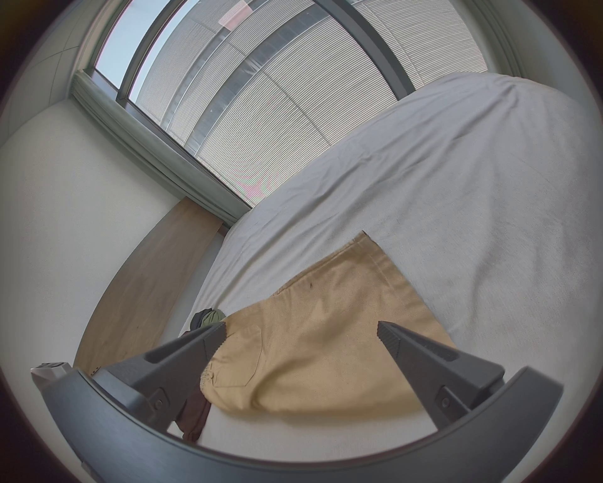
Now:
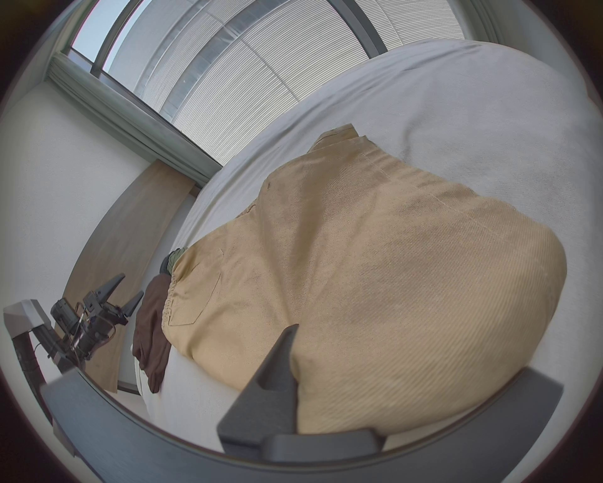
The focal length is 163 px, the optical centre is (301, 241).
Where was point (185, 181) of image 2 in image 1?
[213, 221]
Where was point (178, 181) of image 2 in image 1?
[206, 221]
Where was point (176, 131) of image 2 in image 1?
[204, 170]
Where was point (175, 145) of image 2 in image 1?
[203, 185]
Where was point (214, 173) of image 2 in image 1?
[242, 214]
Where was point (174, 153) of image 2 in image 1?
[202, 193]
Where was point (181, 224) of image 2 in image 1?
[208, 264]
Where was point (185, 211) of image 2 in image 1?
[213, 251]
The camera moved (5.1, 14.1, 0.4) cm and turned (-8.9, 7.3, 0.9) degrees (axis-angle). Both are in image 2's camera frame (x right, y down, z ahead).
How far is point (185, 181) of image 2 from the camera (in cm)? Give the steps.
In image 1: (213, 221)
Lens distortion: too large to triangulate
Depth by eye ≈ 110.5 cm
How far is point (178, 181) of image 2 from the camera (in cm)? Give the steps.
In image 1: (206, 221)
Lens distortion: too large to triangulate
Depth by eye ≈ 105.5 cm
